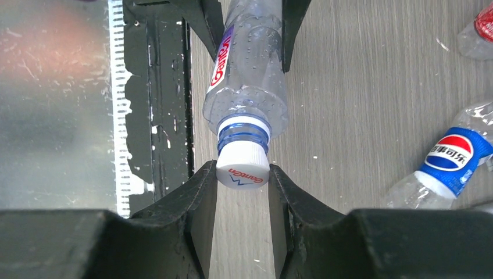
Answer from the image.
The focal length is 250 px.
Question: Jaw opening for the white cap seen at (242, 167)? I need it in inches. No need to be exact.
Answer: about 1 in

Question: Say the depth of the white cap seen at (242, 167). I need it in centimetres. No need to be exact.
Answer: about 13 cm

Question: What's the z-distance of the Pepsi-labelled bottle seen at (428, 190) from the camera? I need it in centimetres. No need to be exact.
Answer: about 31 cm

